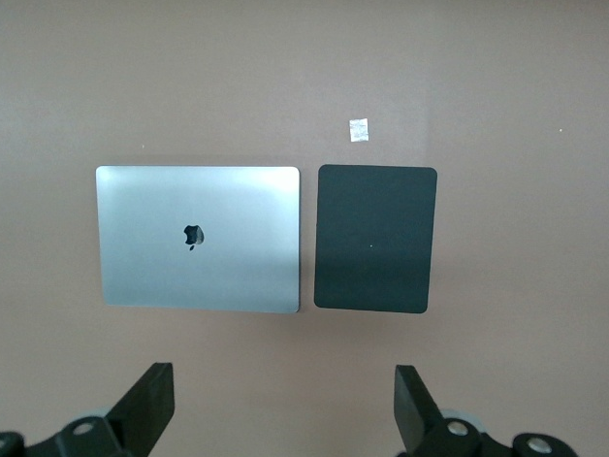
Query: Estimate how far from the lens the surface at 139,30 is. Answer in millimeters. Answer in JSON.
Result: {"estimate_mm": 533}
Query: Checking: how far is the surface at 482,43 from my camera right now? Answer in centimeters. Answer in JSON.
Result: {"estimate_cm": 48.7}
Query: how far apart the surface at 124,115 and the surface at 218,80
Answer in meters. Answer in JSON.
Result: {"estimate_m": 0.150}
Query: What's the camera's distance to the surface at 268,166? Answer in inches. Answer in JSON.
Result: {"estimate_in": 21.1}
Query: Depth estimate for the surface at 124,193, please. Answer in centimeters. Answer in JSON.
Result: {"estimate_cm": 55.2}
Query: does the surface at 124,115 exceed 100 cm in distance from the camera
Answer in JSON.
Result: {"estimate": false}
